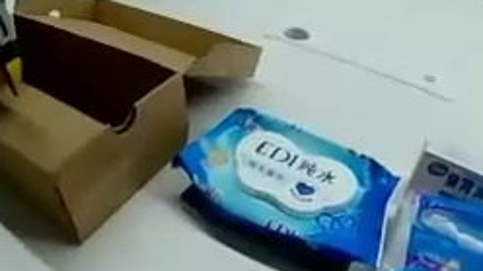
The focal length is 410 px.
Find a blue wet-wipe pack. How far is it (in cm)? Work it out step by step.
Pixel: (277, 184)
Opposite edges: (185, 147), (382, 232)
Span in the image = sqrt((382 - 185)**2 + (232 - 147)**2) = 215 px
Physical span ~ 17.8 cm
Distance = focal length * physical span / span in the image = 410 * 17.8 / 215 = 33.9 cm
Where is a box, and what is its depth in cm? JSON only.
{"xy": [86, 100], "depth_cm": 47.0}
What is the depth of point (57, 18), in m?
0.546
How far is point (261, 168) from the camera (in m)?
0.343
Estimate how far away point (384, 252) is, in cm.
28.2
